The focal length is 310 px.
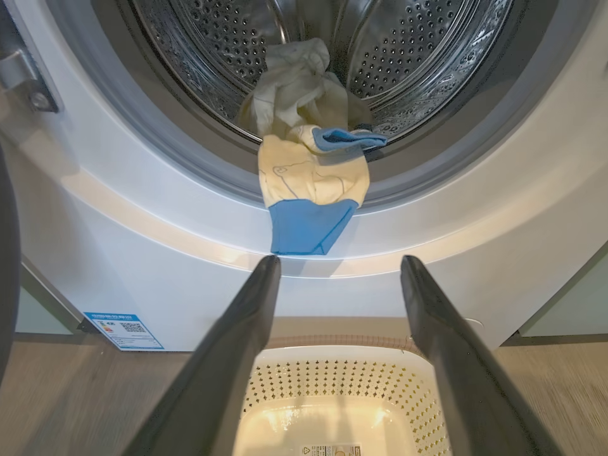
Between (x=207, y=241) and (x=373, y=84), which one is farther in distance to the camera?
(x=373, y=84)

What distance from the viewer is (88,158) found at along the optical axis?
267 mm

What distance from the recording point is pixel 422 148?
26.6 cm

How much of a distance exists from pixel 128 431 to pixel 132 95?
0.475m

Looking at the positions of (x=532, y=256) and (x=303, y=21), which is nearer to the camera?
(x=532, y=256)

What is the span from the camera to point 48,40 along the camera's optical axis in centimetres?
20.0

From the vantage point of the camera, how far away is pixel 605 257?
29.4 cm

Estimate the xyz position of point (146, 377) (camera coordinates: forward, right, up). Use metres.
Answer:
(0.521, -0.250, -0.239)

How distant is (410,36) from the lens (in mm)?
467

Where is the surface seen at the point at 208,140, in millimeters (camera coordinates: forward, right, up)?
(267, -80, 73)

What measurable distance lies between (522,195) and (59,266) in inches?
18.56

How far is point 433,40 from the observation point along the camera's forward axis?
46.7cm

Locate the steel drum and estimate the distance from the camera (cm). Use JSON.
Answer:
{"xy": [427, 56], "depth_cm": 48.2}

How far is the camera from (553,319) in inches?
15.50

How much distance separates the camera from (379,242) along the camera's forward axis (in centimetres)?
32.0

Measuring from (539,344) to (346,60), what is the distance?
1.990 ft

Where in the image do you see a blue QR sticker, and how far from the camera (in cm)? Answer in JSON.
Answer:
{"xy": [125, 329], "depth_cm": 45.9}

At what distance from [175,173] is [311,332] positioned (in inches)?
10.96
